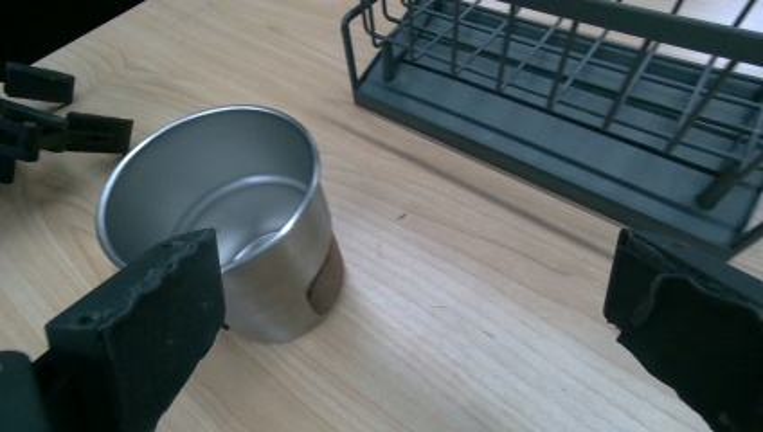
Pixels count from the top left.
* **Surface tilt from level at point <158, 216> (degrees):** 88
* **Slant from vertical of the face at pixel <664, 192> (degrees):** 72
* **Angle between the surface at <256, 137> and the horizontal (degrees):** 84
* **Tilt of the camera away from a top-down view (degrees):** 35
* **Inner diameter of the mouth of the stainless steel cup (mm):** 76
